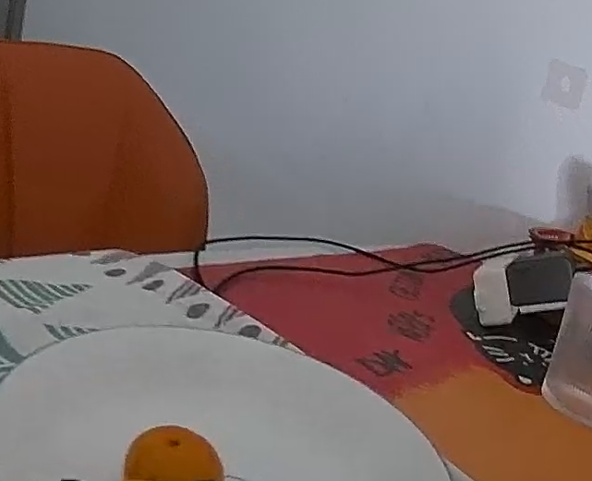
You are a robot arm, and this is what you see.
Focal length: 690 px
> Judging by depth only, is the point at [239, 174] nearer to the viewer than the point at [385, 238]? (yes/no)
no
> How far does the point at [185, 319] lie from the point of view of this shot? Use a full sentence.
In camera coordinates, the point at [185, 319] has a depth of 46 centimetres.
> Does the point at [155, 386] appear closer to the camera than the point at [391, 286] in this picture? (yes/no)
yes
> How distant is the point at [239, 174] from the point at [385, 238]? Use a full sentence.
The distance from the point at [385, 238] to the point at [239, 174] is 31 centimetres.
